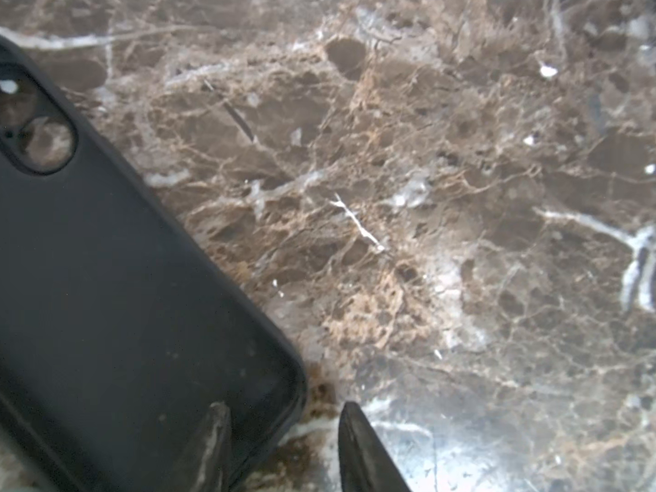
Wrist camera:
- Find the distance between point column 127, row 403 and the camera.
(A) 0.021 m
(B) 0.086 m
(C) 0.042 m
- B
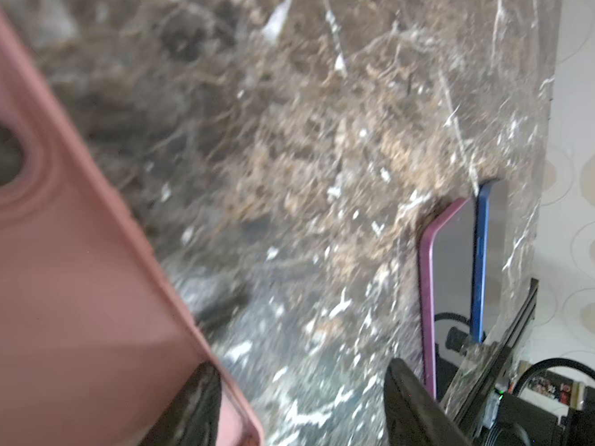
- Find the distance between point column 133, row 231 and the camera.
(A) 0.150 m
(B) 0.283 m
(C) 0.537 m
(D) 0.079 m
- D
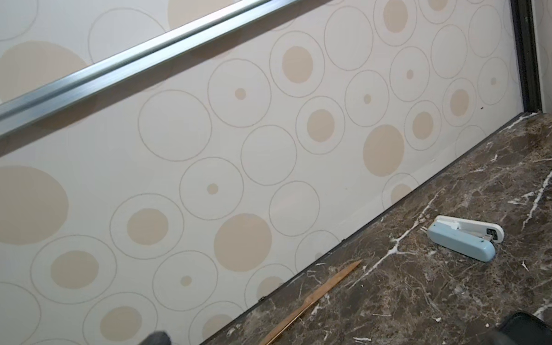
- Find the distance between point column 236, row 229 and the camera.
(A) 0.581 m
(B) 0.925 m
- A
